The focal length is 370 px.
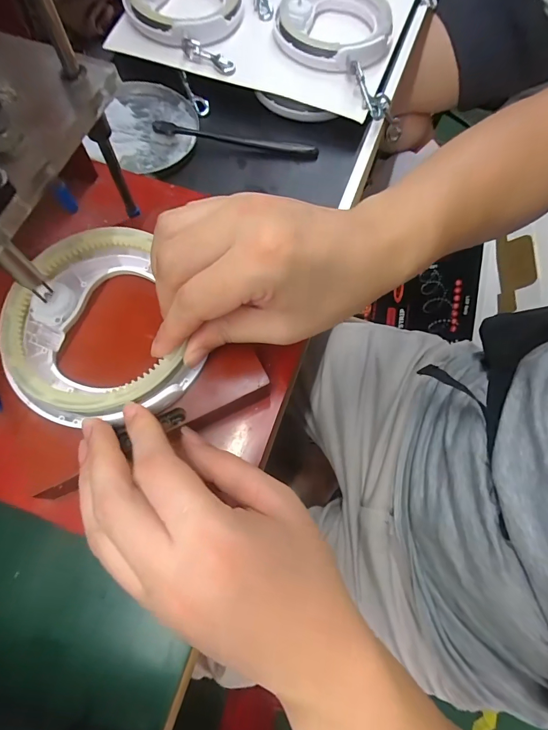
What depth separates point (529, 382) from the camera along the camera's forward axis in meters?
0.325

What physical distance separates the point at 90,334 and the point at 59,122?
119 millimetres

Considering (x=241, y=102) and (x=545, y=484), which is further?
(x=241, y=102)

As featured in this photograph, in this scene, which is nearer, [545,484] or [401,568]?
[545,484]

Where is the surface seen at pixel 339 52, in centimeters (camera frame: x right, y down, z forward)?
(6.8, -32.5, 39.6)

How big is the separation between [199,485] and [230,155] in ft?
1.184

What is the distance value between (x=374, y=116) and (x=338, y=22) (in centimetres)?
15.6

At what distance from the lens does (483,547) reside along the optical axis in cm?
31.5

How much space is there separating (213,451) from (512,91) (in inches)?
42.16

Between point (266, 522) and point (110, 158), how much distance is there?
0.246m

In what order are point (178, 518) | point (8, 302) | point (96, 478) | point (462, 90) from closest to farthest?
1. point (178, 518)
2. point (96, 478)
3. point (8, 302)
4. point (462, 90)

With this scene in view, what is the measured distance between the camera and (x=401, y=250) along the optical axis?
8.71 inches

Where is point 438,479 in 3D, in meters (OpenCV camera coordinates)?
(0.161, 0.113, 0.369)

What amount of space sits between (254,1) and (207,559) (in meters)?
0.579

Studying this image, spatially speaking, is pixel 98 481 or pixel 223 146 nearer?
pixel 98 481

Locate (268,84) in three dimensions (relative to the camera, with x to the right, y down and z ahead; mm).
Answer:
(-8, -365, 493)

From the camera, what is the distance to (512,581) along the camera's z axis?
0.996ft

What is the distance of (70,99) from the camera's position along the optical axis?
195 mm

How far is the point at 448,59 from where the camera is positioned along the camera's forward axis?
0.731m

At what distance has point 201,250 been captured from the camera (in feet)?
0.604

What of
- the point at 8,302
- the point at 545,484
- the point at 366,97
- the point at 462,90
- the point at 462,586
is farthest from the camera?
the point at 462,90

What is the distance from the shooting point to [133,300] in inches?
9.85

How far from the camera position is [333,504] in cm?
50.7
